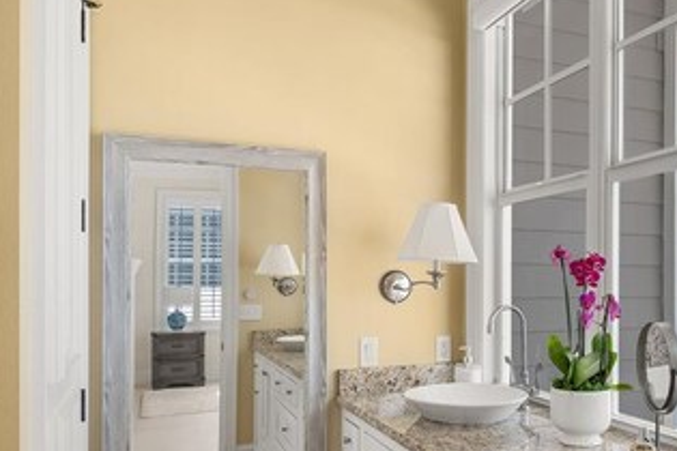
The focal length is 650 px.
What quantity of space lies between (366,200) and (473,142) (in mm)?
531

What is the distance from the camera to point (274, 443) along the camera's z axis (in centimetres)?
255

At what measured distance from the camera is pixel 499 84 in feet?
9.13

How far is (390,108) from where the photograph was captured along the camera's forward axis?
2.77m

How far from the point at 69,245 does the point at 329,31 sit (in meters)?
1.43

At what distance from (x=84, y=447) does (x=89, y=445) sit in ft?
0.64

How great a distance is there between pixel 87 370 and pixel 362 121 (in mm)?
1374

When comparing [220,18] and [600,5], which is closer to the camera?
[600,5]

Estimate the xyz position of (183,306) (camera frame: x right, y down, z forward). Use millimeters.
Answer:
(-546, 301, 2460)

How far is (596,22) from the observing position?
7.18 ft

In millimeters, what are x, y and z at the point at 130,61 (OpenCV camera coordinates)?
(-708, -563, 2489)

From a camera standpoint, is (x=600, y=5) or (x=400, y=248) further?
(x=400, y=248)

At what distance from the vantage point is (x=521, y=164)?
2.67 meters

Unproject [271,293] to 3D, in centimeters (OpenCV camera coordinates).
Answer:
(-24, 27, 255)

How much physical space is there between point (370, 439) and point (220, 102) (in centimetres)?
136

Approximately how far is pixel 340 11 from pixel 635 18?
1158 millimetres

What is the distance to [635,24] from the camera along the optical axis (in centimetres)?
213

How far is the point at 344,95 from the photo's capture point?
2714mm

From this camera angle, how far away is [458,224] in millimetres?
2436

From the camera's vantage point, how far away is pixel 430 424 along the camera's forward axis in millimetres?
2019
